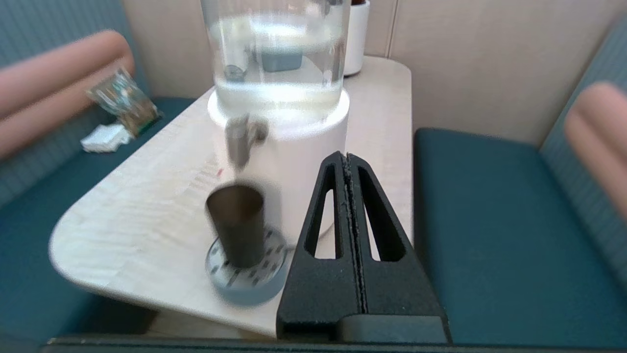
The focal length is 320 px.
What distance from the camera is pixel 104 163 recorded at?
120.7 cm

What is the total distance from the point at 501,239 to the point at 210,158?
89.8 centimetres

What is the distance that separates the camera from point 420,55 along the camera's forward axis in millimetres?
1283

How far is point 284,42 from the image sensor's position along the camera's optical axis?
34.7 centimetres

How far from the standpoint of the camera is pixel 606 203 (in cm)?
102.0

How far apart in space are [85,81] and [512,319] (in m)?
1.641

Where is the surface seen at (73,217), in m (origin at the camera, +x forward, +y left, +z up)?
(0.596, 0.459, -0.077)

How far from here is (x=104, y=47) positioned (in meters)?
1.283

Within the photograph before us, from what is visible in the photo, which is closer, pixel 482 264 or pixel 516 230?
pixel 482 264

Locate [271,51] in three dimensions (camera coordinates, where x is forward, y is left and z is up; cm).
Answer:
(35.4, 4.9, 14.1)

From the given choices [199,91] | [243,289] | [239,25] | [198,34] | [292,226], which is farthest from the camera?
[199,91]

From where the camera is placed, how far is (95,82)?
4.135 ft

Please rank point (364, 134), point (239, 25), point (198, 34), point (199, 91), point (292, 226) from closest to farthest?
point (239, 25)
point (292, 226)
point (364, 134)
point (198, 34)
point (199, 91)

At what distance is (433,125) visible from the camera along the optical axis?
1472 mm

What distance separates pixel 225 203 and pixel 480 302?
734 millimetres

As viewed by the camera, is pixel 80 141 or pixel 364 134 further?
pixel 80 141

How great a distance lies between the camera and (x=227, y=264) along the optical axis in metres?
0.472

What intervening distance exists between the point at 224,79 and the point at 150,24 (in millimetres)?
1355

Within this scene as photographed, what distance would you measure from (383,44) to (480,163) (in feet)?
2.041

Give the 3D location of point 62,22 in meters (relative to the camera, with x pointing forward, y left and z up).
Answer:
(1.153, 0.929, 0.568)

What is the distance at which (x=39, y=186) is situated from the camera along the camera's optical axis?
1108 millimetres

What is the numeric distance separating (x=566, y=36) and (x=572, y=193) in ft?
1.892

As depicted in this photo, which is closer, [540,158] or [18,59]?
[18,59]
